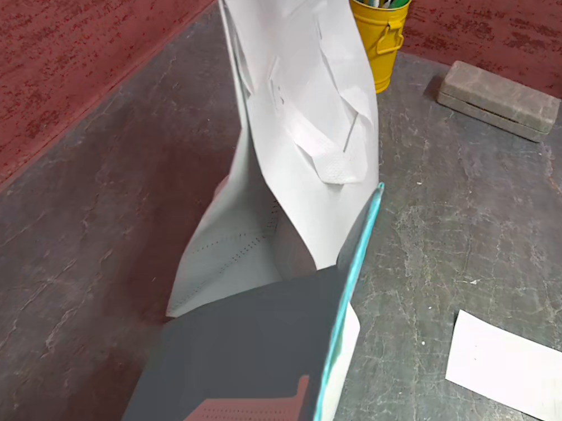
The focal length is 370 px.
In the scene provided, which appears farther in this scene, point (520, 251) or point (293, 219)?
point (520, 251)

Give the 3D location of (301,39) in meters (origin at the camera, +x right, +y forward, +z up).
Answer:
(0.015, 0.271, 0.108)

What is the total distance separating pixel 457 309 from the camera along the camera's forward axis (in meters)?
0.367

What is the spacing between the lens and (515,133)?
1.773 feet

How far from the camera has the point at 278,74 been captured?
0.792 ft

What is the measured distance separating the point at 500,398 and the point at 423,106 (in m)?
0.402

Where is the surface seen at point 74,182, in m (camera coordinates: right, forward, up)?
(-0.238, 0.461, 0.028)

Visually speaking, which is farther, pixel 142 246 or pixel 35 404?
pixel 142 246

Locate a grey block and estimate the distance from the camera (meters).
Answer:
[497, 101], 0.534 meters

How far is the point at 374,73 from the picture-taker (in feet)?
1.831

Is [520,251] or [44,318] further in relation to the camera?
[520,251]

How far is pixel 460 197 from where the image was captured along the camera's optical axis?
0.463m

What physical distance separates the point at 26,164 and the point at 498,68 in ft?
2.454

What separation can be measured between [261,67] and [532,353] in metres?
0.347

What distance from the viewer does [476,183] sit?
0.479 meters

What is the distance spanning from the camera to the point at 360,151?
0.333 m

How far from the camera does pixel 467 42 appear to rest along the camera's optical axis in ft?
2.243

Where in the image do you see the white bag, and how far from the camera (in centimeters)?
[296,98], 26.0 centimeters

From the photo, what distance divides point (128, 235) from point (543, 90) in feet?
2.376
